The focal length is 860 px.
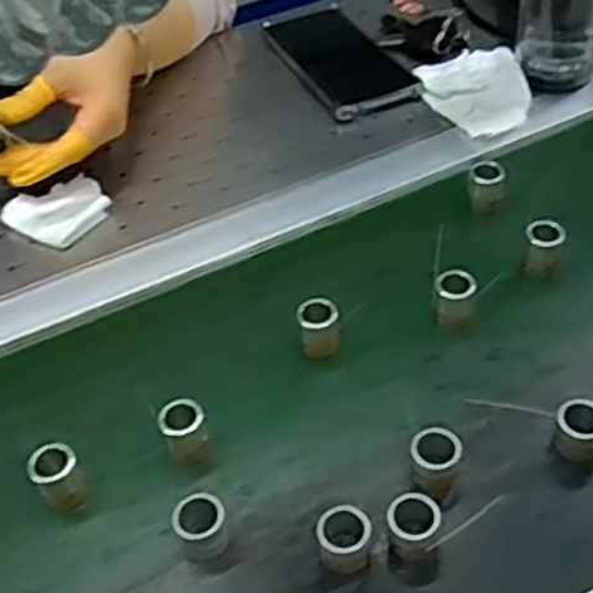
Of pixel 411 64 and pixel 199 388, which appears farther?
pixel 411 64

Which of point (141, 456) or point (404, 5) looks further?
point (404, 5)

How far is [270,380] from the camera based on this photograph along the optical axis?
1.655ft

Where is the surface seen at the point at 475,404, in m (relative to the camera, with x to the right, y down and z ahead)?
(0.101, 0.061, 0.481)

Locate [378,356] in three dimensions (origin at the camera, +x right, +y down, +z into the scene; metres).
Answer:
(0.049, 0.036, 0.513)

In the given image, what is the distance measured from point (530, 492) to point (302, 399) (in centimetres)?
13.5

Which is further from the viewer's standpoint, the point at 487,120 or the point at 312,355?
the point at 487,120

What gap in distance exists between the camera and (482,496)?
1.442 feet

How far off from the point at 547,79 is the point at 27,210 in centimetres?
43.3

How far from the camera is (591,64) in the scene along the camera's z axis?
720 mm

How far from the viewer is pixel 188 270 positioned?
1.942 ft

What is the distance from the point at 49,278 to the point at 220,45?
33.8cm

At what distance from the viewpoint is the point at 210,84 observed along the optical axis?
0.759m

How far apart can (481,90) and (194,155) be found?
0.241 m

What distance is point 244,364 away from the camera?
0.516 meters

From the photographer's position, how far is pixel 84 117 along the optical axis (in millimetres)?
605

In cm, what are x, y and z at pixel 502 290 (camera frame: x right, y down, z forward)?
(13.4, -0.4, 55.1)

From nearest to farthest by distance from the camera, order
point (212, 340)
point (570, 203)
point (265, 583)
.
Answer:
point (265, 583) < point (212, 340) < point (570, 203)

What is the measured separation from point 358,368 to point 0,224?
0.290m

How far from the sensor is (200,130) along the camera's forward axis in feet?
2.293

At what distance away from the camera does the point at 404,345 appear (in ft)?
1.710

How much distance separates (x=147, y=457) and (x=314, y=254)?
0.606ft

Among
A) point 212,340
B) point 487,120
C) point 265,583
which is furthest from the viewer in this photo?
point 487,120
